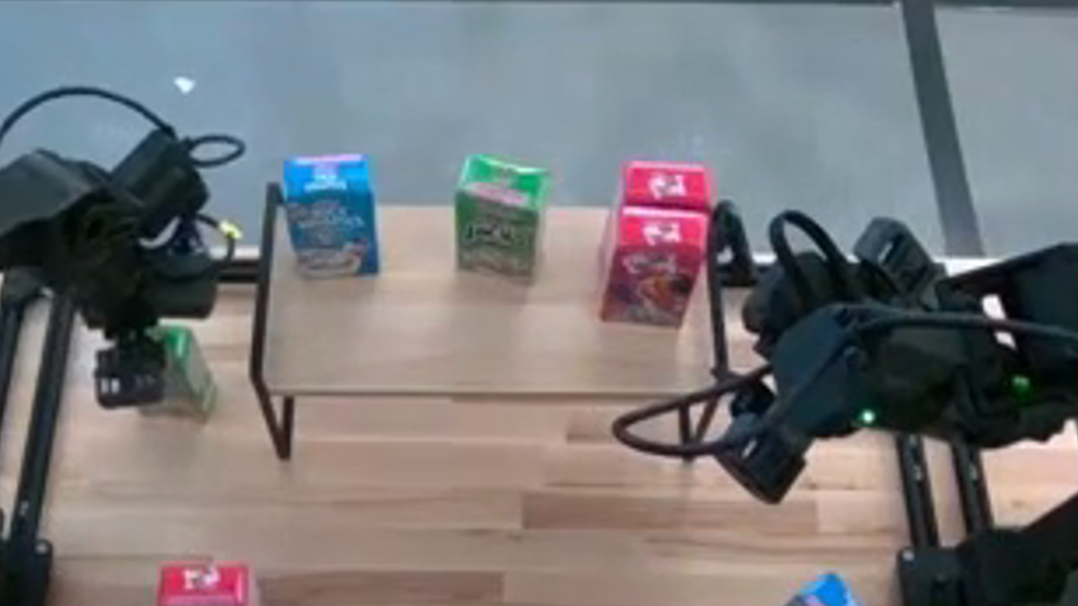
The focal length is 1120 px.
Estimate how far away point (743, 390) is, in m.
0.671
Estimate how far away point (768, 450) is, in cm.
64.9
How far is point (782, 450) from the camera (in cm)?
65.4
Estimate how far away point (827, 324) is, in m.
0.543
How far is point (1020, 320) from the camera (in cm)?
53.8
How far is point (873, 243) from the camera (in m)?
0.658
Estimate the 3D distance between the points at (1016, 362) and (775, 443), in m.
0.137
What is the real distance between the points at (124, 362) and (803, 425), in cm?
56.3
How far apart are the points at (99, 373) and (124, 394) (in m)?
0.028
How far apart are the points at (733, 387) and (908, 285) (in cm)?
11.8
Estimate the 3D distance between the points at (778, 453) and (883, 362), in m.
0.143
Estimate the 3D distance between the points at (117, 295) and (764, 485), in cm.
53.7
